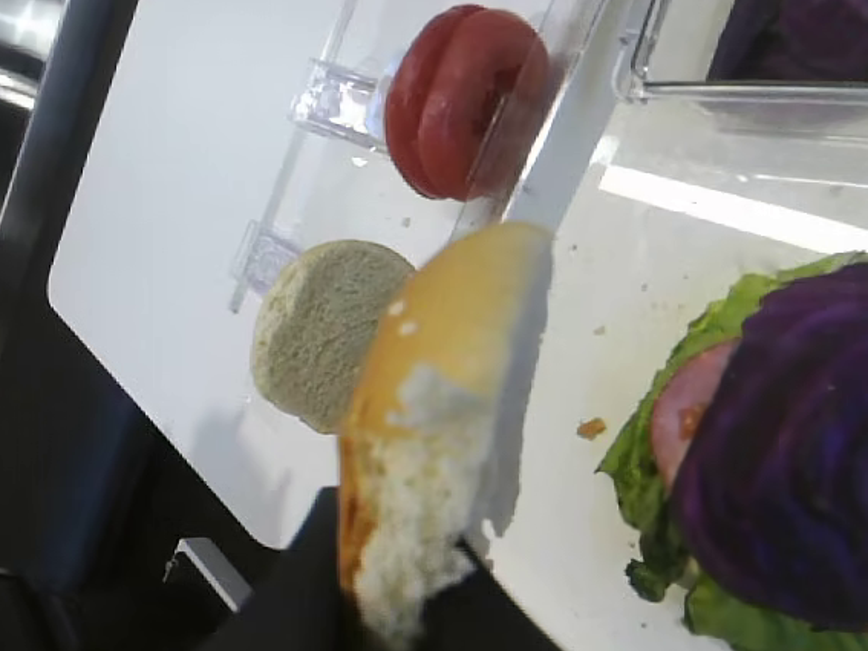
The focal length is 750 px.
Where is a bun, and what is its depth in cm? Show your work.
Pixel: (322, 310)
Edges: (279, 408), (360, 241)
Span in pixels = √((360 - 279)² + (408 - 241)²) = 186 px
Physical span ≈ 7.8 cm
Distance = focal length × physical span / span in pixels = 750 × 7.8 / 186 = 31.5 cm
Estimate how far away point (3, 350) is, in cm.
78.1
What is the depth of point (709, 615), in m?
0.23
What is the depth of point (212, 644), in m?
0.08
